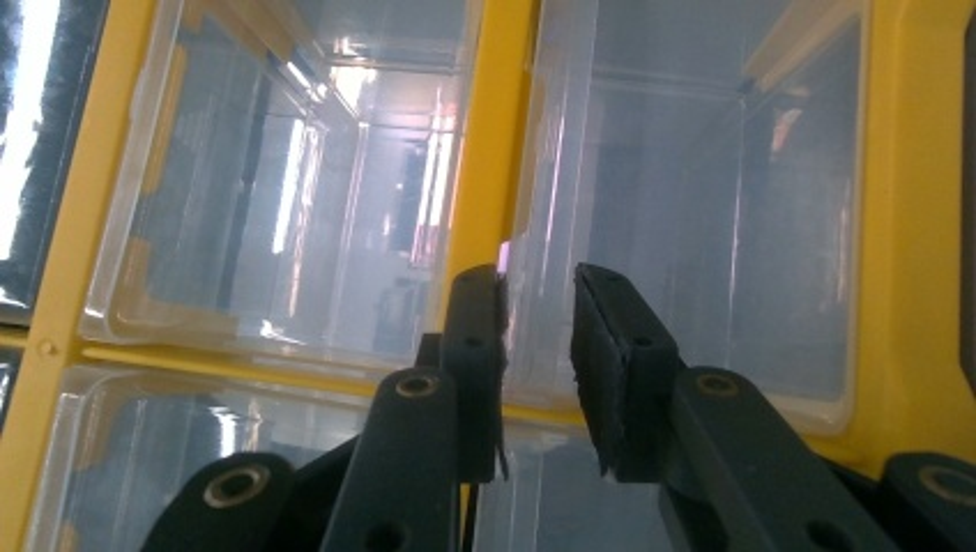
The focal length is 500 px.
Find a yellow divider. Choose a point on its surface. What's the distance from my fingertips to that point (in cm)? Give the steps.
Where the fingertips would meet: at (533, 305), depth ≈ 11.2 cm
Yellow divider: at (484, 173), depth ≈ 9.6 cm
Forward = object depth - fingertip depth = 9.6 - 11.2 = -1.6 cm
Right of the fingertips ≈ -1.1 cm
Down from the fingertips ≈ -2.6 cm
Straight-line distance = √(forward² + right² + down²) = √((-1.6)² + (-1.1)² + (-2.6)²) = 3.2 cm
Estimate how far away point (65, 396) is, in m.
0.092
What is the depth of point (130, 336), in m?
0.099
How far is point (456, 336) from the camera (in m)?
0.075
